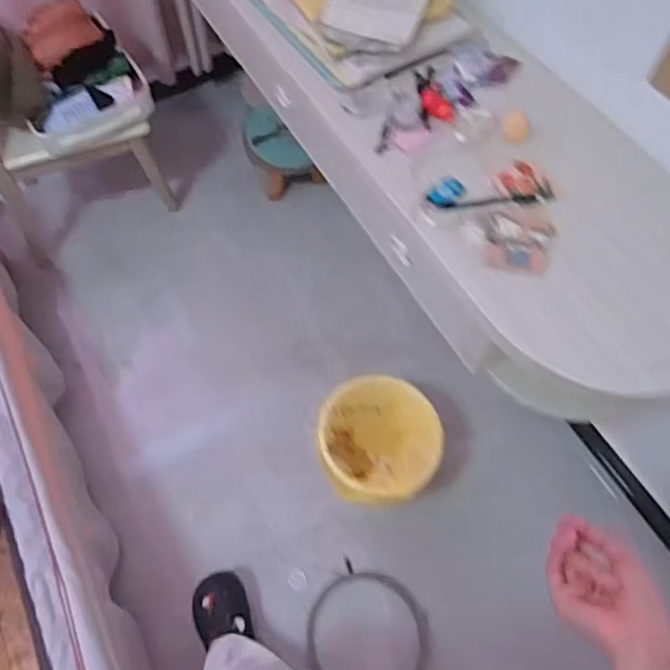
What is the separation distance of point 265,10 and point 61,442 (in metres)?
1.001

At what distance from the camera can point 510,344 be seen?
0.886m

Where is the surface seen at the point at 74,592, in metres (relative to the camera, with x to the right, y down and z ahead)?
(-0.432, 0.422, 1.025)

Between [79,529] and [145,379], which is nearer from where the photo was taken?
[79,529]

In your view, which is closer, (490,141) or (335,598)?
(490,141)

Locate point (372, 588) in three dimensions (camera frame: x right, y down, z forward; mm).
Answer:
(77, 545, 1406)

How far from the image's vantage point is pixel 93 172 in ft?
5.915

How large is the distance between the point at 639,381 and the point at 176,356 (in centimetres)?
123.0

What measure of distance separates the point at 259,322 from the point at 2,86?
880 mm

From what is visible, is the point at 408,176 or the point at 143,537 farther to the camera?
the point at 143,537

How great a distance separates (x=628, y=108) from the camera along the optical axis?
3.393 feet

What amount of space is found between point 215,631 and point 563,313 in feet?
3.012

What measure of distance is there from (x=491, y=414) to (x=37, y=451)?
102.6cm

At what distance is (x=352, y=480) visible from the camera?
1287 millimetres

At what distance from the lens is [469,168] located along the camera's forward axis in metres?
0.992

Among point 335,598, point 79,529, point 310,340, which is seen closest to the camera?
point 79,529

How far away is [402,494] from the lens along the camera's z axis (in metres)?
1.291

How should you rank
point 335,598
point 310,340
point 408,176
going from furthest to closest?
point 310,340
point 335,598
point 408,176

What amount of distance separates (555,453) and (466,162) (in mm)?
826

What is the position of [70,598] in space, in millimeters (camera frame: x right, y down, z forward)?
(-432, 425, 1011)

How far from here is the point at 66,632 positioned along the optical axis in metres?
0.981

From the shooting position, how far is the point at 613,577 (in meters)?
0.537

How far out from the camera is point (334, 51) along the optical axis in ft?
3.571
